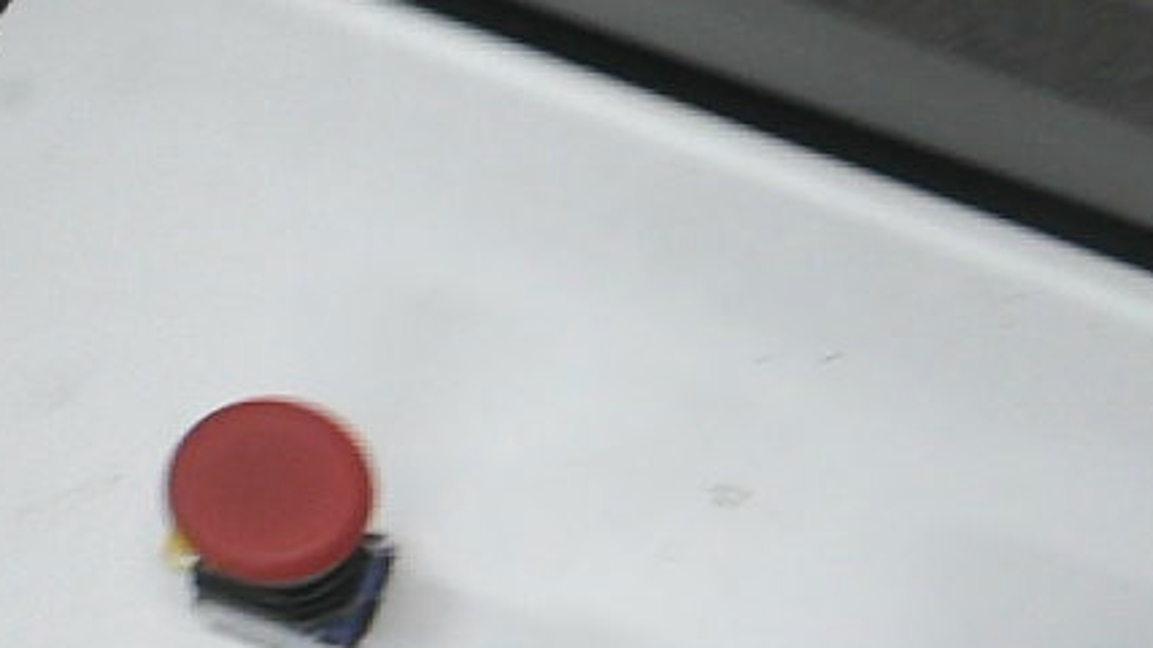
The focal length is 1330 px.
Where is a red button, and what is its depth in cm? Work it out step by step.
Location: (268, 479)
Opposite edges: (168, 492), (371, 492)
Size in pixels = 371 - 168 = 203 px
Actual size ≈ 3.6 cm
Depth = focal length * actual size / size in pixels = 1330 * 3.6 / 203 = 23.6 cm
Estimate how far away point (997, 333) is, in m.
0.38
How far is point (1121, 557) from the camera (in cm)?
36.1
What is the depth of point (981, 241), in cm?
39.3
